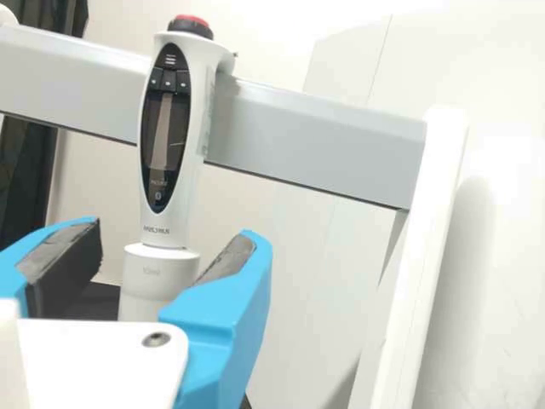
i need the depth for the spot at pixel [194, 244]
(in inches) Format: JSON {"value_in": 35.3}
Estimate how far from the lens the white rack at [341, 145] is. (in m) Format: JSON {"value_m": 0.198}
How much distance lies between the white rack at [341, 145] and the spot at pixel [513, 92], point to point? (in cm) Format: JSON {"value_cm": 10.4}
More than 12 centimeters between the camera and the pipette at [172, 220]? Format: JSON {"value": true}
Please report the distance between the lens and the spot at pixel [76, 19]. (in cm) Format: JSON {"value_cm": 92.6}
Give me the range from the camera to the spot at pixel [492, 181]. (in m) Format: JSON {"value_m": 0.215}
